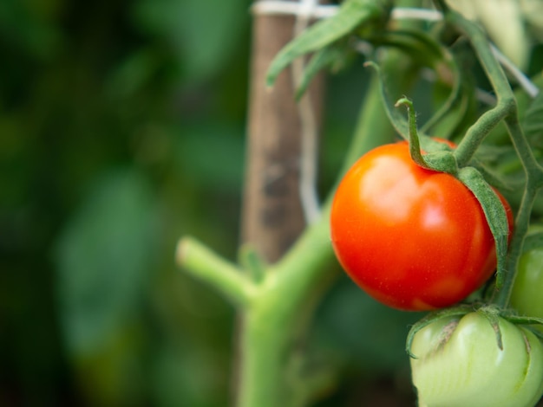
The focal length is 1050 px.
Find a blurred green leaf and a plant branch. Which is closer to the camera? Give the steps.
Blurred green leaf: pixel (105, 260), depth ≈ 60.0 cm
Plant branch: pixel (214, 270), depth ≈ 44.3 cm
Compare the depths: 44.3 < 60.0
Closer: plant branch
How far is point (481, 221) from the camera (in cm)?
32.3
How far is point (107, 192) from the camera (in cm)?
61.9
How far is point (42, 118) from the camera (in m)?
0.699
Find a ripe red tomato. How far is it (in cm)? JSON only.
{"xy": [410, 232], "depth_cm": 32.2}
